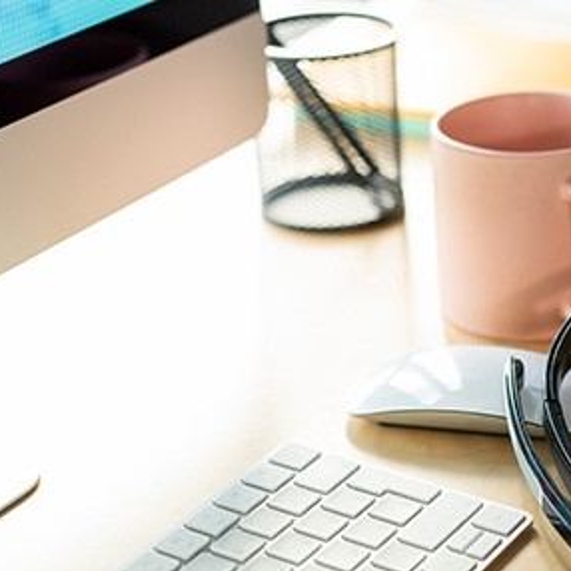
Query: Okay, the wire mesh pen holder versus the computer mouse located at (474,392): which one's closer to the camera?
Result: computer mouse
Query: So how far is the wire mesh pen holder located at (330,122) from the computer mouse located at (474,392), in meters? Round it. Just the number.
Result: 0.24
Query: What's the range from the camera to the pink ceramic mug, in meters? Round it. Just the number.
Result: 1.08
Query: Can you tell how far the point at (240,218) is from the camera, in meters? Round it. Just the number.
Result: 1.24
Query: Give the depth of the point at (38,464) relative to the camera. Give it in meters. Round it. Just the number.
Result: 1.03
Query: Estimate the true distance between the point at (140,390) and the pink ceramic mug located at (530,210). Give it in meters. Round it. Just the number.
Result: 0.18
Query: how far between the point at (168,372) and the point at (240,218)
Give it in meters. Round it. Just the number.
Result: 0.16
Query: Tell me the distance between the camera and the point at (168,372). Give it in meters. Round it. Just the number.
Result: 1.10
